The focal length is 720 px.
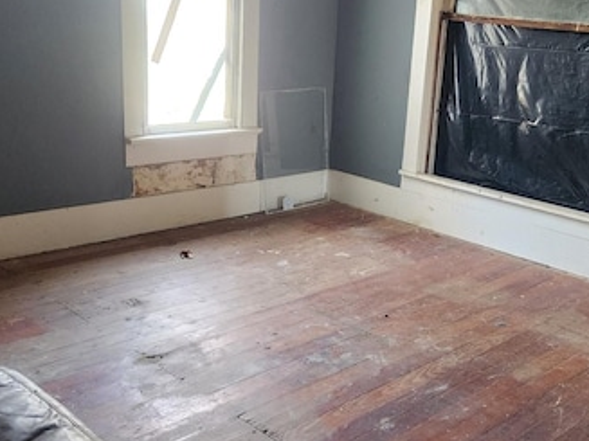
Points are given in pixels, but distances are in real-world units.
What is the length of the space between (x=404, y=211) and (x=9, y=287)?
2248mm

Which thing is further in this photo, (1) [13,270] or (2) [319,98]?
(2) [319,98]

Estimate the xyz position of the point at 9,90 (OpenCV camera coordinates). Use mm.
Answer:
(-1272, -583, 3427)

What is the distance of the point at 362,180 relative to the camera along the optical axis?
462 centimetres

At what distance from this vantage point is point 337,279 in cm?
343

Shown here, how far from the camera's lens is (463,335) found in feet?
9.40

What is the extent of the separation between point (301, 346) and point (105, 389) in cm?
73

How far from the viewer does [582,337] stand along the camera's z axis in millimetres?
2873

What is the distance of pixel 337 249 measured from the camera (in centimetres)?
386

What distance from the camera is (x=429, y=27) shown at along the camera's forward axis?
13.3 feet

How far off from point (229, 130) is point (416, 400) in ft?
7.60

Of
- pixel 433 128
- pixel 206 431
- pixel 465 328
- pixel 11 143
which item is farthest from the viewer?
pixel 433 128

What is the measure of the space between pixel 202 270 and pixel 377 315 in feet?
3.05

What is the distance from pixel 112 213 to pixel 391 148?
1681 millimetres

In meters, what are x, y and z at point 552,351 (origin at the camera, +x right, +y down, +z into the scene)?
(1.02, 0.52, 2.74)

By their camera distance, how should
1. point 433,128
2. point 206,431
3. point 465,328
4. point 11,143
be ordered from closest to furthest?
point 206,431
point 465,328
point 11,143
point 433,128

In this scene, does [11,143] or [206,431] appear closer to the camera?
[206,431]

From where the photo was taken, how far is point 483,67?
12.7ft

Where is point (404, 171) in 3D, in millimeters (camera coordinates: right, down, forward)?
(669, -294, 4323)

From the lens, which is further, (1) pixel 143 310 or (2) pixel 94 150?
(2) pixel 94 150

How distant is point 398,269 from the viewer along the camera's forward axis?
361 centimetres

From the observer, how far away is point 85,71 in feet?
11.9

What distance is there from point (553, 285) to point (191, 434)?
2.06 meters
